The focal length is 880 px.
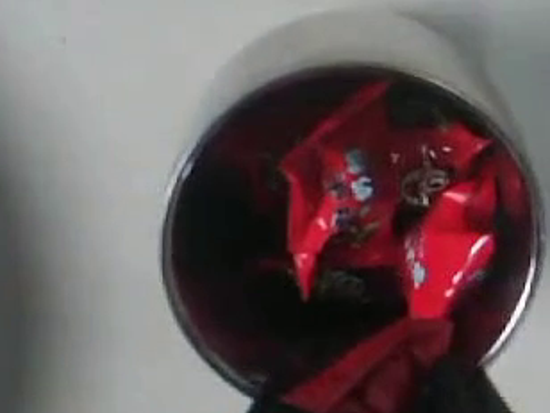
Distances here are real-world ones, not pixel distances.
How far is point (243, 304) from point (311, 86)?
43 mm

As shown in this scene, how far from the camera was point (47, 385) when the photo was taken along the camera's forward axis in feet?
0.831

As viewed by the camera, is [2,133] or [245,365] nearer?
[245,365]

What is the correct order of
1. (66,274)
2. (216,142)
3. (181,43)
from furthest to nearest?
(66,274) → (181,43) → (216,142)

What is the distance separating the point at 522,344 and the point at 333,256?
99 mm

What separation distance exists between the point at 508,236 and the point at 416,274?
1.9 centimetres

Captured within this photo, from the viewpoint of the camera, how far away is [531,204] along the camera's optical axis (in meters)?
0.152

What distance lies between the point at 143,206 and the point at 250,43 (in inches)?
2.10

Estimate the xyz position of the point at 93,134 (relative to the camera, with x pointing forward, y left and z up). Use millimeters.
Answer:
(231, 45, 18)

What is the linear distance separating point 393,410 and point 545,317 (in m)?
0.147

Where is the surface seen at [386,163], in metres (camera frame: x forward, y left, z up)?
(0.163, -0.021, 0.008)

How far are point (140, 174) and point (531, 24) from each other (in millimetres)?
107

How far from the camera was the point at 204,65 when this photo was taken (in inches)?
8.78

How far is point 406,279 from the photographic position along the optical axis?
0.166m

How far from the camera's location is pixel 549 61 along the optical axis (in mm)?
216

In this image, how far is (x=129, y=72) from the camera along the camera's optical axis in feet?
0.738

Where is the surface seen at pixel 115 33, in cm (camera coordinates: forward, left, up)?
(22.2, 3.9, 4.3)

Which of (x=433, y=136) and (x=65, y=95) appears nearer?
(x=433, y=136)

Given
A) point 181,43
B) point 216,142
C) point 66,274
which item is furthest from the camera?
point 66,274

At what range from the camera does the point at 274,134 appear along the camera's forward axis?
0.157 m

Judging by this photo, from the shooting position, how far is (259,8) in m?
0.217

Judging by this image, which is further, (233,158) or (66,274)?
(66,274)

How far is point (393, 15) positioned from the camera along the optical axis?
0.701ft
